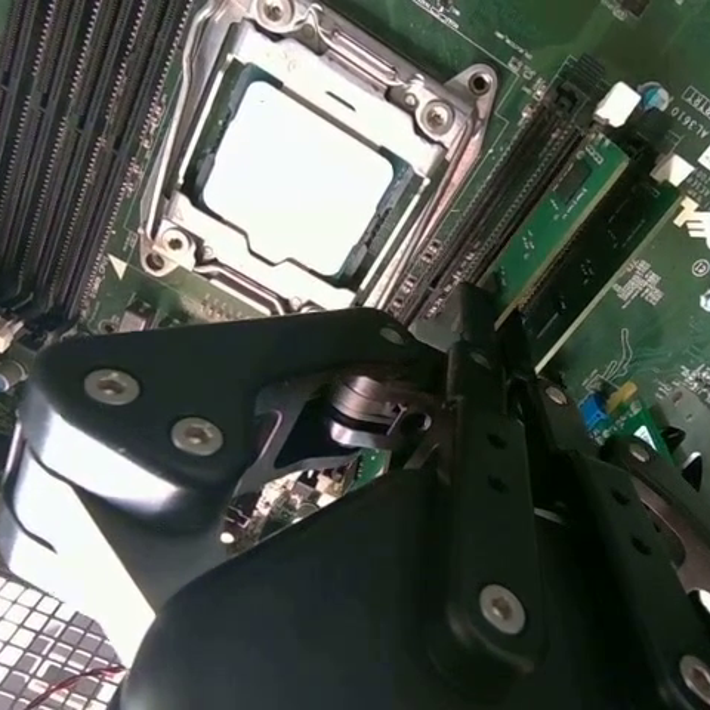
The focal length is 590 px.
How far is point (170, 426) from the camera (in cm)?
7.4
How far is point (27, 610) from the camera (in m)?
0.194
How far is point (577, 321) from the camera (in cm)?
14.6
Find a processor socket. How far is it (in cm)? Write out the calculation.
Pixel: (315, 156)
Edge pixels: (175, 118), (441, 209)
Size in pixels = √((441 − 175)² + (209 − 118)²) = 281 px
True size ≈ 7.5 cm
Depth = focal length × true size ÷ size in pixels = 590 × 7.5 ÷ 281 = 15.7 cm
